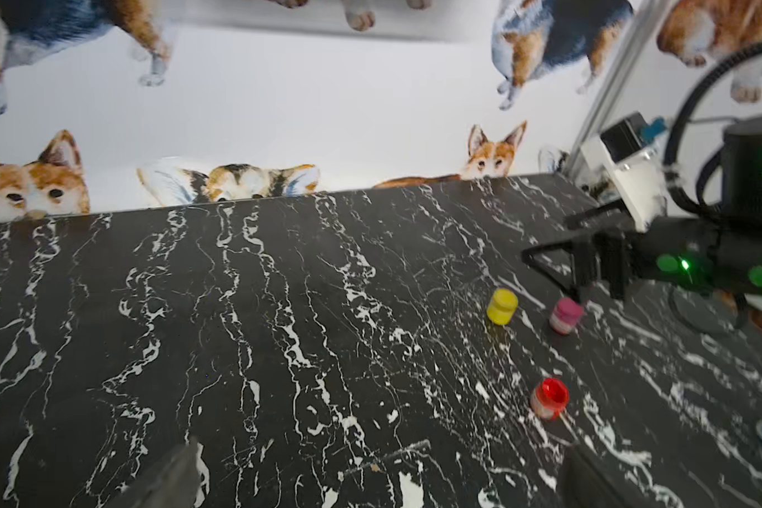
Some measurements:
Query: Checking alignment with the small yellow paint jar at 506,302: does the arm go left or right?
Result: right
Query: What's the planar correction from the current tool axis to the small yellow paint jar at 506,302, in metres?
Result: right 0.165 m, then down 0.190 m
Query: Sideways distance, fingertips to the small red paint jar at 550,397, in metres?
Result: right 0.188 m
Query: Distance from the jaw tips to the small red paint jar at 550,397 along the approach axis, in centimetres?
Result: 24.1 cm
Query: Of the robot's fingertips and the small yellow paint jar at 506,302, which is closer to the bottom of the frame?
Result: the robot's fingertips
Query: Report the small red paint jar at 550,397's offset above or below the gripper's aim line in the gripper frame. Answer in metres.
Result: down 0.233 m
